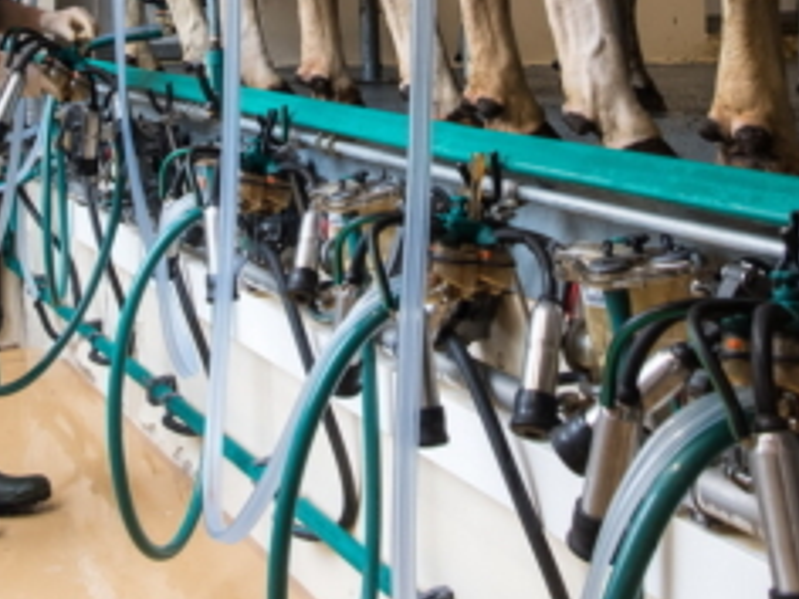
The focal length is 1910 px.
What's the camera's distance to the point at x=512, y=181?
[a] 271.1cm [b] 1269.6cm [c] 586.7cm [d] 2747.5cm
a

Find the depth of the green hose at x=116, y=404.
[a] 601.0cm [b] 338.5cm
b

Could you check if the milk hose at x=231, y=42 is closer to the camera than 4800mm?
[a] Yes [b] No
a

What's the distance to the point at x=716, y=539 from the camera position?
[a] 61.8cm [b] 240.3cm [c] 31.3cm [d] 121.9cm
b

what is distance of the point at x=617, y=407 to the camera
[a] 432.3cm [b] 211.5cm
b

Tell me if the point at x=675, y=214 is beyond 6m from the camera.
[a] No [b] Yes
a

